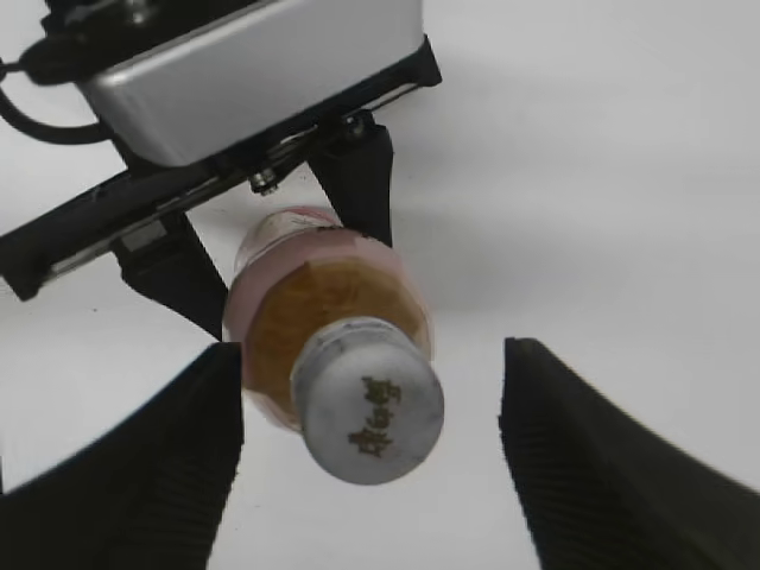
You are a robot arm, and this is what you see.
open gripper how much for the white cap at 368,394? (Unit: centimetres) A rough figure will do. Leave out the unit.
3

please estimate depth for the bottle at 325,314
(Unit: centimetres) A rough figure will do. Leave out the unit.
15

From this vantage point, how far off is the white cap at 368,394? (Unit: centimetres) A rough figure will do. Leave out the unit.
11

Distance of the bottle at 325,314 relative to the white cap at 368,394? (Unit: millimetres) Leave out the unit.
38

